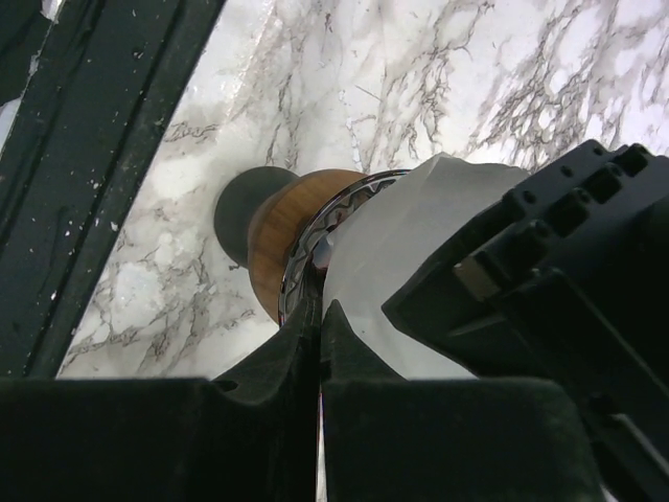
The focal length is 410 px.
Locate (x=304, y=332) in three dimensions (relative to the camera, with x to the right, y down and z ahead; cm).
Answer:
(-0.9, 2.0, 10.6)

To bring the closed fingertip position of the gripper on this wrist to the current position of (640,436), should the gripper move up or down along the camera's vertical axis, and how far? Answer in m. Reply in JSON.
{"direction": "down", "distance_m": 0.017}

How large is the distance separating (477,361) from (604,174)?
0.067 metres

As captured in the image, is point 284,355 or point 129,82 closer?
point 284,355

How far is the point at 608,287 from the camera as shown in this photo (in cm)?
8.4

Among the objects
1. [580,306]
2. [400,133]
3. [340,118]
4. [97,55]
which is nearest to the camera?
[580,306]

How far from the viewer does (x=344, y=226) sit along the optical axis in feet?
0.520

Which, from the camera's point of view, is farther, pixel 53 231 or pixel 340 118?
pixel 340 118

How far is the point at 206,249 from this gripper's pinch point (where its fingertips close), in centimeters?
22.1

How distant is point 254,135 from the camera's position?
0.336m

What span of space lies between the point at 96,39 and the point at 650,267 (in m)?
0.331

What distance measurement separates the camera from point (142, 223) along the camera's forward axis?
0.315 meters

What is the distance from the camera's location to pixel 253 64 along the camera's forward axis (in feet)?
1.054

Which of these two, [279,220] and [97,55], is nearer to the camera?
[279,220]

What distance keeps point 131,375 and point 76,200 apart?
15.0 centimetres

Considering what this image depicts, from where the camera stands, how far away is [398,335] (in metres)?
0.153

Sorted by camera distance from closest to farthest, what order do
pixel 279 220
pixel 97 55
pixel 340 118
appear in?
pixel 279 220 → pixel 97 55 → pixel 340 118

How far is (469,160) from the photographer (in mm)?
446

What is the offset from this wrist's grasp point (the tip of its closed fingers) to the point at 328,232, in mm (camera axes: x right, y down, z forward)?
(2, -28, 10)

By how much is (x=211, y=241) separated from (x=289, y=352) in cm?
27.0

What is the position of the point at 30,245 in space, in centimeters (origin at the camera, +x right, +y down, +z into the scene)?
(-21.7, -0.6, 28.6)

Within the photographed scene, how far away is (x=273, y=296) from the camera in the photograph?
0.205 meters

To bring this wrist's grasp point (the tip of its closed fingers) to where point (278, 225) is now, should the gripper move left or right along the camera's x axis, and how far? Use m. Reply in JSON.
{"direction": "left", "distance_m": 0.024}

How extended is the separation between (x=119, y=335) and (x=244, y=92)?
8.62 inches

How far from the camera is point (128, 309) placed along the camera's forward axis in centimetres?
32.7

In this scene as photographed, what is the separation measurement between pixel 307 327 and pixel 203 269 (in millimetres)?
258

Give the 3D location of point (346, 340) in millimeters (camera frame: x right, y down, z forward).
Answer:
(2, 21, 99)
